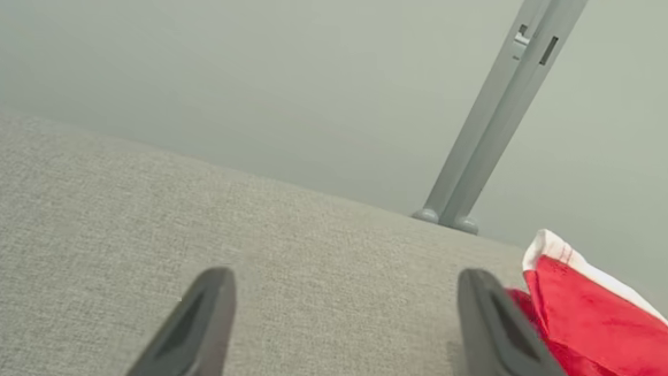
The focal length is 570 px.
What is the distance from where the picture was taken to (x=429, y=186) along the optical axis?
2.527 feet

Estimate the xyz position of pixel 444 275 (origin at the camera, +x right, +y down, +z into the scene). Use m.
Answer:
(0.075, 0.059, 0.375)

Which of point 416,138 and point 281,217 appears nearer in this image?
point 281,217

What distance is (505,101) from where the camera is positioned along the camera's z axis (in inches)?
28.71

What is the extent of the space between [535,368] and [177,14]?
64.1cm

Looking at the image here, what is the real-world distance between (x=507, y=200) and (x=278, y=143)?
1.088ft

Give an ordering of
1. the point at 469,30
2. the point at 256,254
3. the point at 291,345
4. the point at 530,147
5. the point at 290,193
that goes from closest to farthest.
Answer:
the point at 291,345, the point at 256,254, the point at 290,193, the point at 469,30, the point at 530,147

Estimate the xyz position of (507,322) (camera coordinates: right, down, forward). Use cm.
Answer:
(2.9, 2.2, 9.1)

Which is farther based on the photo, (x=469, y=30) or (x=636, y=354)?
(x=469, y=30)

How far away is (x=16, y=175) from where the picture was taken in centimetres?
32.1

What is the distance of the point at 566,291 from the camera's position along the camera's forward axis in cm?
27.3

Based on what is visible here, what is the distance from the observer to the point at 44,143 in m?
0.37

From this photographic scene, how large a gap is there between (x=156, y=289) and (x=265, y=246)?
0.263 ft

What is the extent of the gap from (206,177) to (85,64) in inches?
13.96

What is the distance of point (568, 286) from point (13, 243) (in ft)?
0.89

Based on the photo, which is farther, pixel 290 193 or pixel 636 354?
pixel 290 193

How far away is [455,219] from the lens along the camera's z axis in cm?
80.3

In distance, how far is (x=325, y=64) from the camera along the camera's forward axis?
2.245ft

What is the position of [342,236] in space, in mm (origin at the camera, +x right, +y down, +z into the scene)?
(6, 33, 382)

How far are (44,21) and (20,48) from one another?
45 mm

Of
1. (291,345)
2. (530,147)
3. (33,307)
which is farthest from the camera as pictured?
(530,147)

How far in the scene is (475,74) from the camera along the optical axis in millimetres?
704

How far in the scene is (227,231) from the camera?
33.5cm
